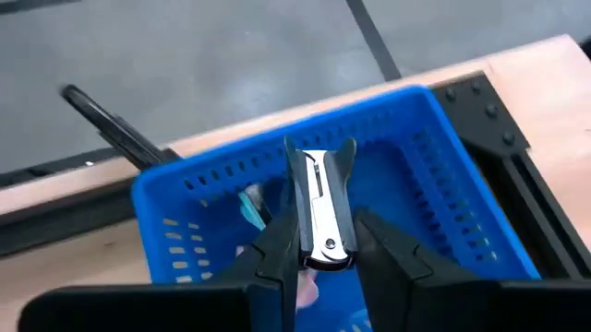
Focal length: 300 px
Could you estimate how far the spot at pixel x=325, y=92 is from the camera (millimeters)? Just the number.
1240
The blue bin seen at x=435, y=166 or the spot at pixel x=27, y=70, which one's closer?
blue bin seen at x=435, y=166
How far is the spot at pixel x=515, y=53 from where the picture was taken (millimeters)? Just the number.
235
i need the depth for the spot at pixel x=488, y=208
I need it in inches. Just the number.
5.4
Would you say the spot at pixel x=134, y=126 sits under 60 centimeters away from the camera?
no
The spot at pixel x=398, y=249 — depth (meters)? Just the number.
0.072
